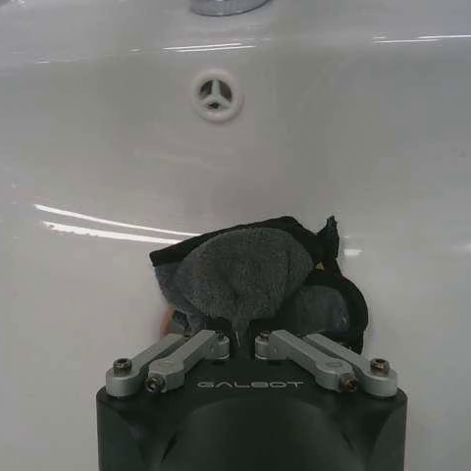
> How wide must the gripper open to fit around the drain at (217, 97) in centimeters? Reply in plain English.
The physical width of the drain at (217, 97) comes out to 2.6 cm.
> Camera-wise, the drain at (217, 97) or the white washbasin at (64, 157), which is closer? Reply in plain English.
Depth-wise, of the drain at (217, 97) and the white washbasin at (64, 157), the nearer is the drain.
